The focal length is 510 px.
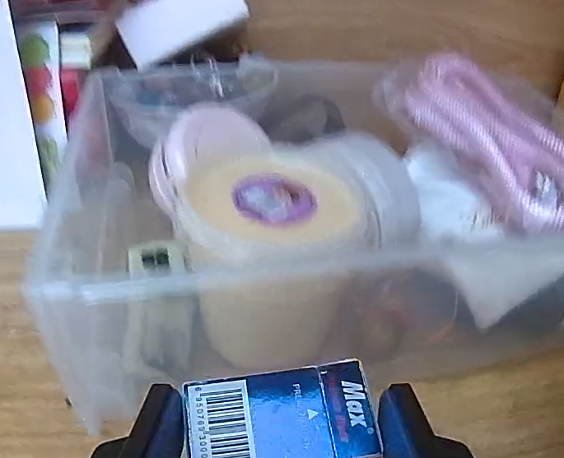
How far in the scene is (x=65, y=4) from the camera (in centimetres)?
21.7

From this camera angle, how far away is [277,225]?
16.2 centimetres

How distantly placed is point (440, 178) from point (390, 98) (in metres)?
0.045

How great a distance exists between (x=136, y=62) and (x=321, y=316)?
0.197 metres

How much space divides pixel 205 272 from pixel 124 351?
3.8 cm

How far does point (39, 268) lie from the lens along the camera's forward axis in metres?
0.126

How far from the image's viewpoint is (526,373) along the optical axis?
0.653 ft

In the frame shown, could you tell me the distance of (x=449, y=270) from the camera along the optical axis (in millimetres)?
149

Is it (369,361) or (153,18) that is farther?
(153,18)

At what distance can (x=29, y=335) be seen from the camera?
0.202 m

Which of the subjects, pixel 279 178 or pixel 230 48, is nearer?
pixel 279 178

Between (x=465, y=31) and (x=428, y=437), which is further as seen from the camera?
(x=465, y=31)

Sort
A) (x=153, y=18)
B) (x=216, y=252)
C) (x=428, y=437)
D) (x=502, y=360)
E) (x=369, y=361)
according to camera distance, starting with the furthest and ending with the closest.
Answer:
(x=153, y=18)
(x=502, y=360)
(x=369, y=361)
(x=216, y=252)
(x=428, y=437)

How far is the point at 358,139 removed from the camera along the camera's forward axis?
0.210m

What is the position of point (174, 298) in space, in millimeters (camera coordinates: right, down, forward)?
(-28, 18, 130)

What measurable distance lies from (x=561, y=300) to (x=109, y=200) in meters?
0.218

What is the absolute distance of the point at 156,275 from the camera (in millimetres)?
130

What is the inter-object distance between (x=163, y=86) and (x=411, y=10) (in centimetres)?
20.8

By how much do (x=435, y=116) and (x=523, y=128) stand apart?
5.1 centimetres

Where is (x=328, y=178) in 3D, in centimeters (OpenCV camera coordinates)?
(1.7, -1.9, 18.8)

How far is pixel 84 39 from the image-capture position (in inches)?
9.15

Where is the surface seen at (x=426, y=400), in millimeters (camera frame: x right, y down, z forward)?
(58, 67, 188)

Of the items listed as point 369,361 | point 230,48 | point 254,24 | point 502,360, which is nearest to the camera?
point 369,361
